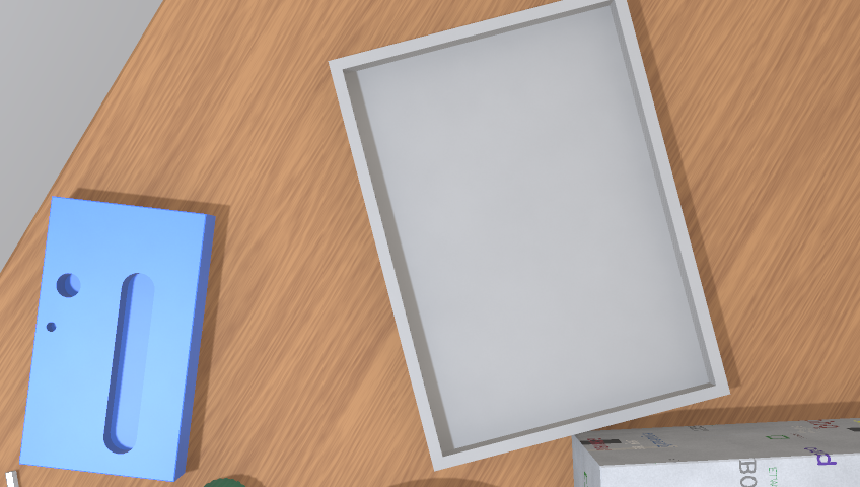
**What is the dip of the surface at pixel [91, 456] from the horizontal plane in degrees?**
0°

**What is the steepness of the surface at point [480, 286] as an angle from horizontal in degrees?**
0°

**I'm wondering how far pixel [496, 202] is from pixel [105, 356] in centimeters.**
22.3 cm

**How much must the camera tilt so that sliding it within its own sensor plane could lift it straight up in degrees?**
89°

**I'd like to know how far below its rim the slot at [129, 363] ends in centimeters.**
1.3 cm

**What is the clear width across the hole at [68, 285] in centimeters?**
1.3 cm

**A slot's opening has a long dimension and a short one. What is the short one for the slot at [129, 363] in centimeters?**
1.7 cm

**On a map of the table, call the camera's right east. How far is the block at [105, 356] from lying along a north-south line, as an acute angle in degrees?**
7°

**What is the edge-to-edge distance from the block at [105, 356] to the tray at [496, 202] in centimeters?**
8.2 cm

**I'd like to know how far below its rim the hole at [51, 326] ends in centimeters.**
0.8 cm

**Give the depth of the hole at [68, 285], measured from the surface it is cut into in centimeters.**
1.4 cm

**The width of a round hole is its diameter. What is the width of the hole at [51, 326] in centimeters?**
0.5 cm

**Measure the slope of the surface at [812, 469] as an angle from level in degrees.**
0°

